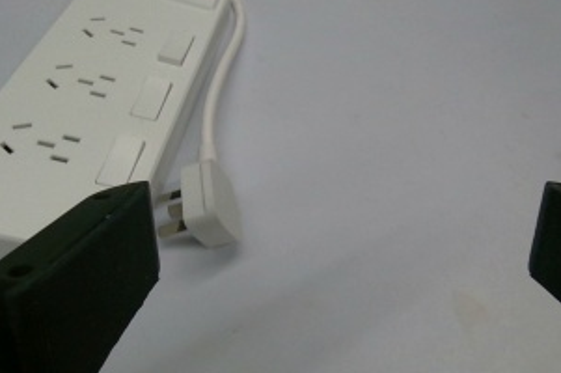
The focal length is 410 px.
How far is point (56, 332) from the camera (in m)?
0.062
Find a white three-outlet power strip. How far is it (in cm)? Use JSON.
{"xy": [77, 133], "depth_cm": 19.9}
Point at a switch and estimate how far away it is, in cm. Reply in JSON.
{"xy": [150, 99], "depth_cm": 21.9}
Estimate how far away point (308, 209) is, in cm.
23.1
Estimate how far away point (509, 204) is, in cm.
27.2
